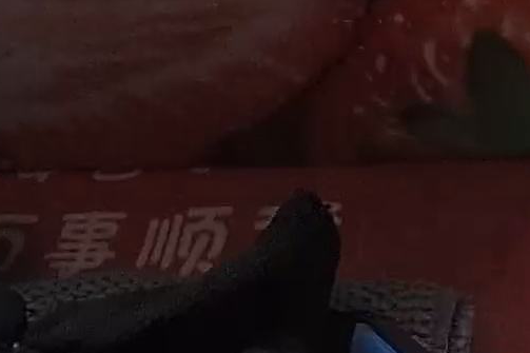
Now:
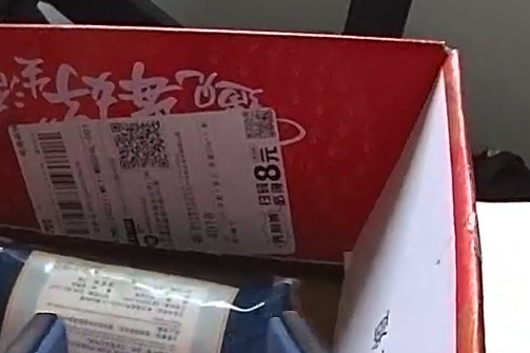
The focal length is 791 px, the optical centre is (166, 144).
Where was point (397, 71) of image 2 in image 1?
out of view
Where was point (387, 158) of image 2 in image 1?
out of view
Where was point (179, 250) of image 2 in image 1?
out of view
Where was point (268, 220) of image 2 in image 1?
out of view
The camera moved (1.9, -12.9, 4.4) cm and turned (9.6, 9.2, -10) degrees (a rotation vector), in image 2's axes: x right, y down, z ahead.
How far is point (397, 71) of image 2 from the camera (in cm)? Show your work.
In image 1: out of view, so can't triangulate
Depth ≈ 31.0 cm
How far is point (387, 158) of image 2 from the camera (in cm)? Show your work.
In image 1: out of view, so can't triangulate
Depth ≈ 33.0 cm
